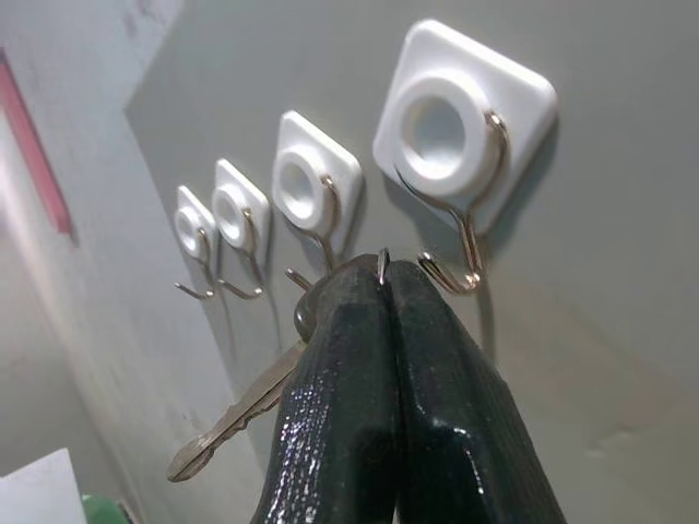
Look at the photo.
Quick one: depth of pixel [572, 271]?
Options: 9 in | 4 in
4 in
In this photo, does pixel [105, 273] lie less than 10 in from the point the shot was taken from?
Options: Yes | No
No
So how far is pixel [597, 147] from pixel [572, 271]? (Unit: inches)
1 in
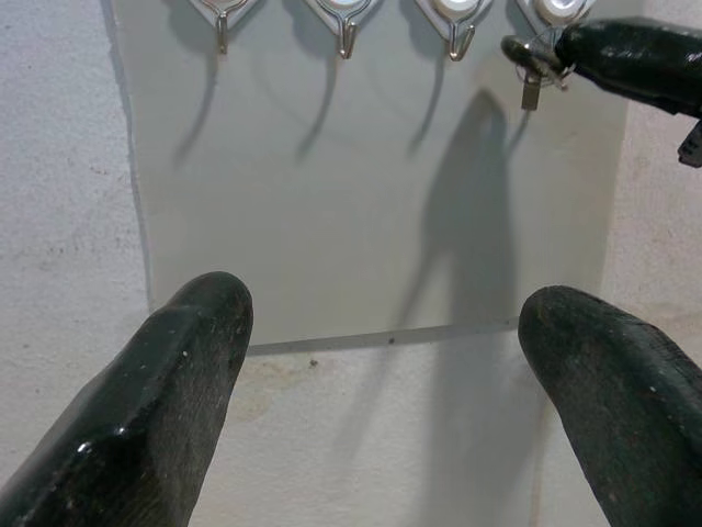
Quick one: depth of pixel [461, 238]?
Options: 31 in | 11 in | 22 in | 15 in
11 in
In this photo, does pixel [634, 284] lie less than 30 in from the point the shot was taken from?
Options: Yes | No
Yes
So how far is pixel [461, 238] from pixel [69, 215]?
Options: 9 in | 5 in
9 in
